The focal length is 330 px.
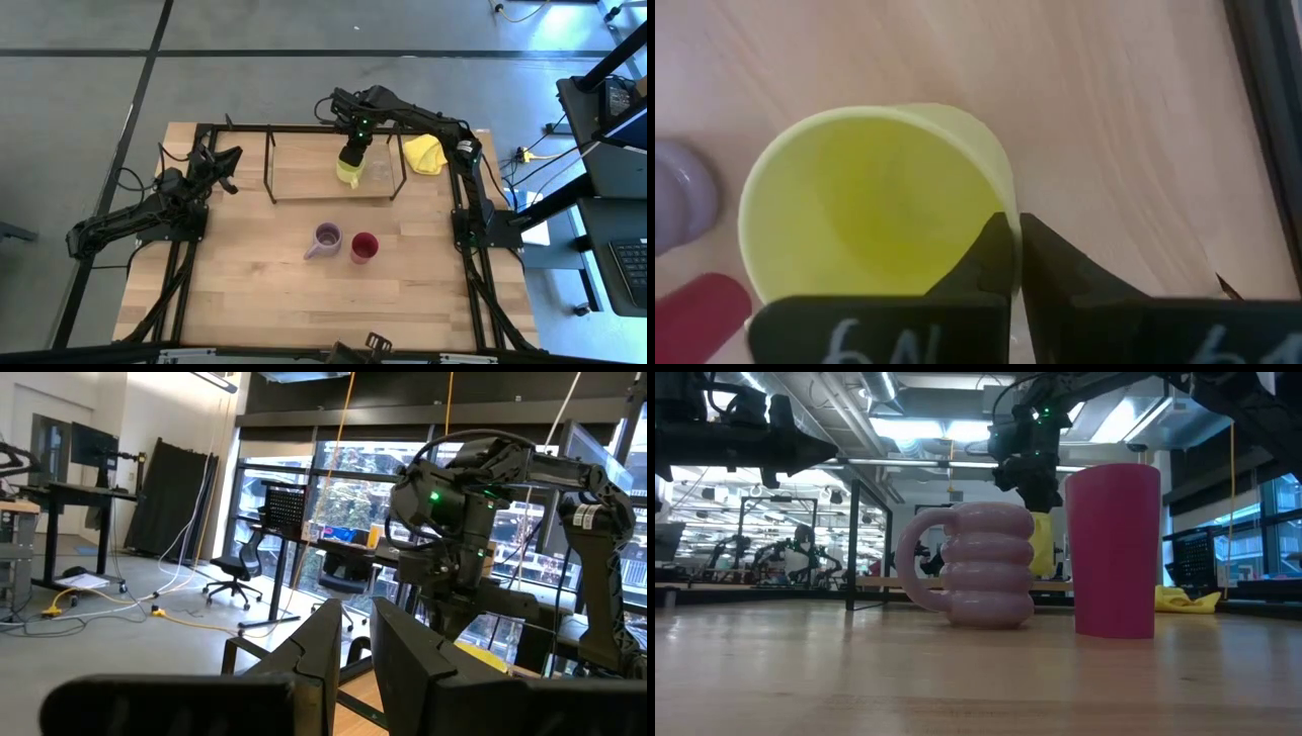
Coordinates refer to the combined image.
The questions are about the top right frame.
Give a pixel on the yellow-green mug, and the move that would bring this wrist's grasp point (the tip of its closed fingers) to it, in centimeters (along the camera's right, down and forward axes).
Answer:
[878,202], offset (-5.7, -0.8, 4.7)

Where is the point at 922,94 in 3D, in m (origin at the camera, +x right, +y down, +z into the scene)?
(-0.038, -0.062, 0.232)

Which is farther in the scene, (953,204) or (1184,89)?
(1184,89)

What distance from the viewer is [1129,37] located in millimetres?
215

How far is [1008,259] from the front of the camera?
0.08 meters

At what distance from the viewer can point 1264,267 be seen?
0.25 m

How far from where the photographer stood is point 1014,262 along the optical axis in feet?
0.30

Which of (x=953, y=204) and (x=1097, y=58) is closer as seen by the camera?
(x=953, y=204)

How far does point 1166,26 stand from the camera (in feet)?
0.69

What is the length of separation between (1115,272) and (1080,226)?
48 millimetres

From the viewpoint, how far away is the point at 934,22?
8.71 inches

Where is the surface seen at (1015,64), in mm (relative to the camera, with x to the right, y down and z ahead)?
(27, -80, 224)

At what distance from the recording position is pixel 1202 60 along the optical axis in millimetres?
215

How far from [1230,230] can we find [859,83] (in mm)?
294

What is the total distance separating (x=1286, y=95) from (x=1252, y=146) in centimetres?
3.7

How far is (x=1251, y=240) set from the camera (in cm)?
24.2

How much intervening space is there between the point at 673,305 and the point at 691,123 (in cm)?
14.1
